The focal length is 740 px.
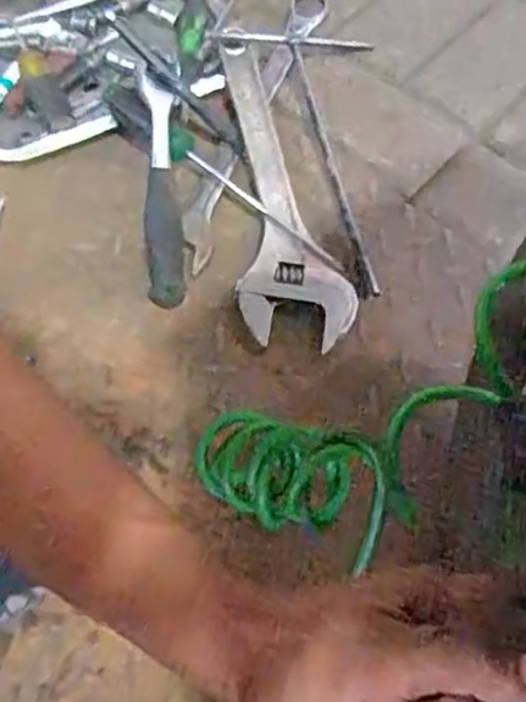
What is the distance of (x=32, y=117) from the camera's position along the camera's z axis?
715mm

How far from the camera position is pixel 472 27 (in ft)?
2.624

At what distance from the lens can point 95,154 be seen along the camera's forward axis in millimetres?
711

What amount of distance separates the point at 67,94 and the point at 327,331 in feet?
1.184

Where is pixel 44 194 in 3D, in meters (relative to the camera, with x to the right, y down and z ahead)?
(-0.210, -0.154, 0.703)

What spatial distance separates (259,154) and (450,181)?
0.628ft

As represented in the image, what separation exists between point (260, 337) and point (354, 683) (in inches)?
14.79

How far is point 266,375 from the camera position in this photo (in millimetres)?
625

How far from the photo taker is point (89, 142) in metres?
0.711

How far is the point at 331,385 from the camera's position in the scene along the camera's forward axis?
617mm

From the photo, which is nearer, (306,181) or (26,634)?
(26,634)

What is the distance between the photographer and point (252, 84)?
2.295 ft

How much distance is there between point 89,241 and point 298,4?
0.373m

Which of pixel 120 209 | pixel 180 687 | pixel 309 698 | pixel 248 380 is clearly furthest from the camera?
pixel 120 209

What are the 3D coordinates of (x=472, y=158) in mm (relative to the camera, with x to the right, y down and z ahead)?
(211, -196, 712)

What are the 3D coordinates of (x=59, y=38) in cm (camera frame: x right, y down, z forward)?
(-22.2, -33.9, 75.8)

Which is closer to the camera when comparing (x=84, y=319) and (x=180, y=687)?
(x=180, y=687)

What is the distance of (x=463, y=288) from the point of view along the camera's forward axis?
66.4cm

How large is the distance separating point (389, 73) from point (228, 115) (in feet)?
0.596

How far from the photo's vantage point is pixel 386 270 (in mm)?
669

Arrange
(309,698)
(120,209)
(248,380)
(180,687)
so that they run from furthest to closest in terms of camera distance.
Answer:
(120,209), (248,380), (180,687), (309,698)

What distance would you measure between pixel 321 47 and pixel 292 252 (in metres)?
0.277
